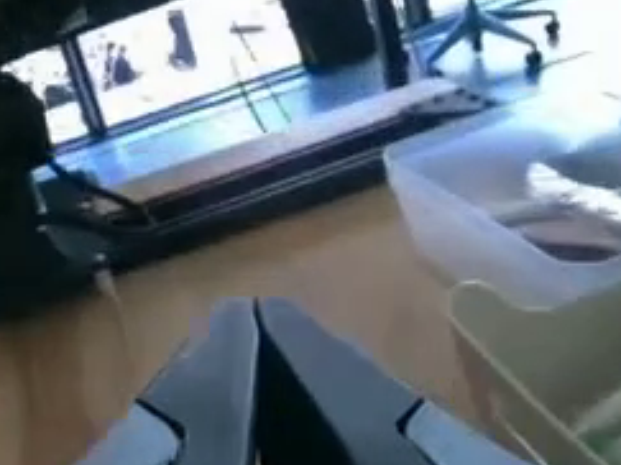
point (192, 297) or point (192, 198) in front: Point (192, 297).
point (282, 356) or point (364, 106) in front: Point (282, 356).
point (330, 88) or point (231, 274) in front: Point (231, 274).
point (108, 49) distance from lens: 3450 mm.
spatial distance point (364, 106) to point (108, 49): 2942 mm.
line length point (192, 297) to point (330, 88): 2964 mm.
